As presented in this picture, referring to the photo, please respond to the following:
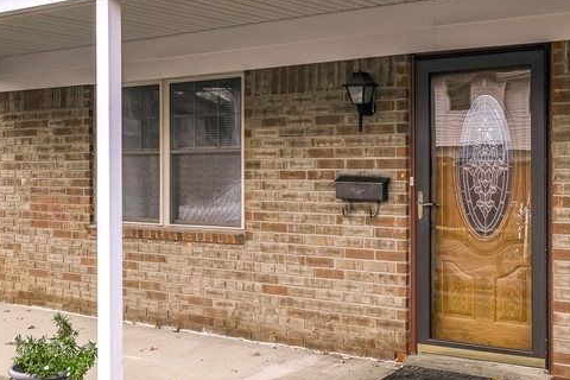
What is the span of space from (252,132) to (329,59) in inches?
39.4

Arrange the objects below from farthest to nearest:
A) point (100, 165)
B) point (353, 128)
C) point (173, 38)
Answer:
point (173, 38), point (353, 128), point (100, 165)

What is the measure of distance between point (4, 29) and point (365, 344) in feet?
13.3

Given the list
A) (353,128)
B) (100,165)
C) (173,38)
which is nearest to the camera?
(100,165)

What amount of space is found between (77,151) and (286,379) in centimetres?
360

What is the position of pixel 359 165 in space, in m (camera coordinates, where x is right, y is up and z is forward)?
(0.58, 0.19, 5.69)

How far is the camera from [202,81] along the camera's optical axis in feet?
22.2

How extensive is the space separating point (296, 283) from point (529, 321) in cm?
190

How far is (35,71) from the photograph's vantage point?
7.90 m

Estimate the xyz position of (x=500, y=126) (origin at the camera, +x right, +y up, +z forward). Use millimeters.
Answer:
(1531, 452, 5126)

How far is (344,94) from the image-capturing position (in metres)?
5.73

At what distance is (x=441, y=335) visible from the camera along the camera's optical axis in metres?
5.45

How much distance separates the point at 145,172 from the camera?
735 cm

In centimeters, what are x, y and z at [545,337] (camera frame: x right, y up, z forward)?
(175, -99, 490)

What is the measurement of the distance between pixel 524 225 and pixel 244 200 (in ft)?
8.00

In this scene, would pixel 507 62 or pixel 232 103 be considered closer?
pixel 507 62

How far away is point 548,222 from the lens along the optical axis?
15.9 ft

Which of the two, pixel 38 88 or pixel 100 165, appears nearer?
pixel 100 165

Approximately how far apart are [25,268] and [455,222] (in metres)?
4.96

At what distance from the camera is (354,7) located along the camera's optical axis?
5546 mm

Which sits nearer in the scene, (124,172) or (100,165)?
(100,165)

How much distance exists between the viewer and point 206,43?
21.5 feet

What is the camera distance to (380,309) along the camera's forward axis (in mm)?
5610
